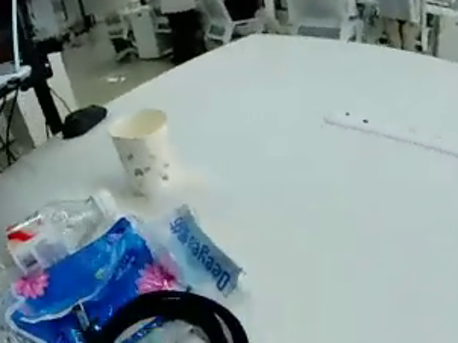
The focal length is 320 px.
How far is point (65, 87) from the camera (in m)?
1.877
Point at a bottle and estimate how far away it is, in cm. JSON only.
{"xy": [59, 226], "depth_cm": 27.0}
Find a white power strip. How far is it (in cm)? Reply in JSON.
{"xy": [420, 140], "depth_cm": 37.1}
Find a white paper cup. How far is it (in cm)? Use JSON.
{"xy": [141, 138], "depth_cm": 30.5}
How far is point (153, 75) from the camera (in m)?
3.228
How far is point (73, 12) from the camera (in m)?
4.229
